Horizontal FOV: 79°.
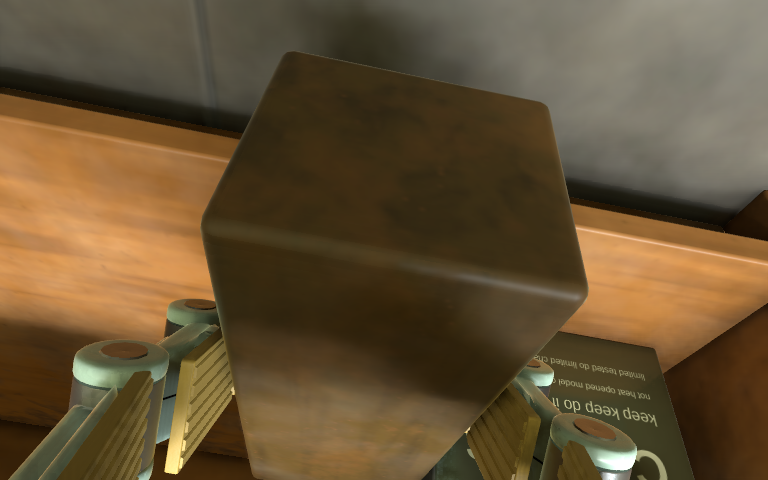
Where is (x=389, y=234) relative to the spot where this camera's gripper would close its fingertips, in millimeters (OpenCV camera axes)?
(12, -50, -95)

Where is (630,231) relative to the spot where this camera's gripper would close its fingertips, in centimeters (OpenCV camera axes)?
(12.0, -5.3, 1.3)

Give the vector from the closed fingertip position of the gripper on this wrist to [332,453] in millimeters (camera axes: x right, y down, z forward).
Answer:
(-12, 43, 6)

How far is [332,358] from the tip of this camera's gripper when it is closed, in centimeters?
6.5

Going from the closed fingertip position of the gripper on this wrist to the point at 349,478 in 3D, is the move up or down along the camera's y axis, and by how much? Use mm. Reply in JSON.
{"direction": "down", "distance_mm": 68}

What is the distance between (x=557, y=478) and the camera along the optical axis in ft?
0.393

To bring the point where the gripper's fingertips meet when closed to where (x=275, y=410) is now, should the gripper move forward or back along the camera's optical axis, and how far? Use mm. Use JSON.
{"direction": "back", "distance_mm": 26}

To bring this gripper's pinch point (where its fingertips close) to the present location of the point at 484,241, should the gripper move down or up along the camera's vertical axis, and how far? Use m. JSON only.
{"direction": "up", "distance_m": 0.048}

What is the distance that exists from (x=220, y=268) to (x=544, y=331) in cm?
7.6

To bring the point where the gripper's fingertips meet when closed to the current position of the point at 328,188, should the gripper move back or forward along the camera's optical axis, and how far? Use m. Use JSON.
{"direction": "back", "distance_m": 0.089}

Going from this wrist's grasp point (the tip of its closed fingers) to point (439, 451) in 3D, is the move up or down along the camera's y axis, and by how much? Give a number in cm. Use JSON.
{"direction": "down", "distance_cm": 3.4}

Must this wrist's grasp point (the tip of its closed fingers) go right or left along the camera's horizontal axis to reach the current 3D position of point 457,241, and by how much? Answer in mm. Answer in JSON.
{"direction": "right", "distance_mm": 26}

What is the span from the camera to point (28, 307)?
1.037 ft

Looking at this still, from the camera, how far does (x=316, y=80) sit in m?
0.131

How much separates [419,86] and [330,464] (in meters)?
0.170

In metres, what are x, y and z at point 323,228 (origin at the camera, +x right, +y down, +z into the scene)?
(-0.013, -0.002, 0.097)

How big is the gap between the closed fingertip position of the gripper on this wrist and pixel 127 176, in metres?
0.131

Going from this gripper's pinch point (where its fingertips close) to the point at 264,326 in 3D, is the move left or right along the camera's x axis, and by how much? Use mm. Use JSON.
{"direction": "left", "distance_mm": 21}

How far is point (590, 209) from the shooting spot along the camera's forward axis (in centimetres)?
21.2

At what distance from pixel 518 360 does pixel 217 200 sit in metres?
0.084
